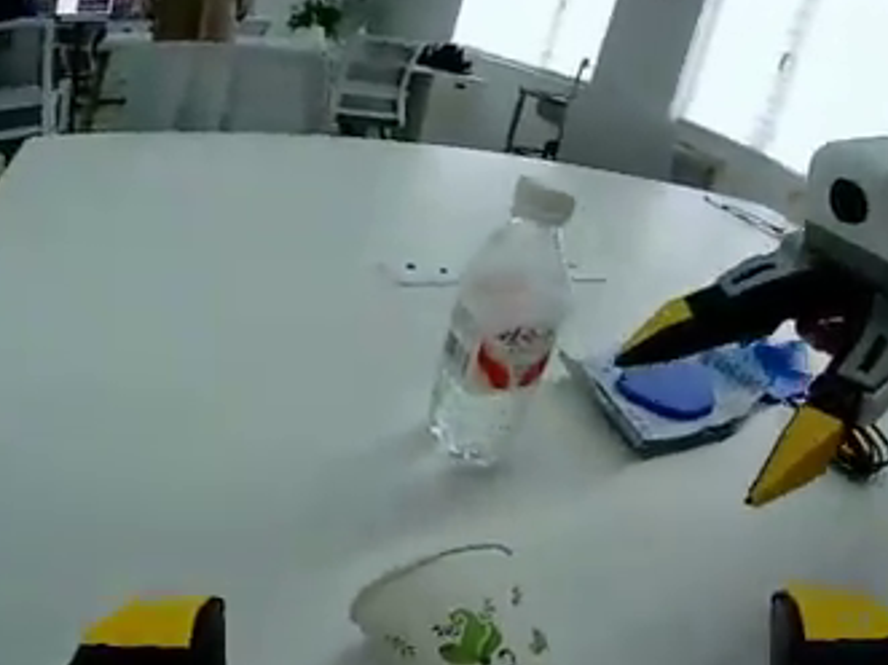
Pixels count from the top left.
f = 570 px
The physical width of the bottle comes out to 60 millimeters.
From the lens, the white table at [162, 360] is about 340 millimeters away.
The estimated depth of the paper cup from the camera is 180 millimeters.
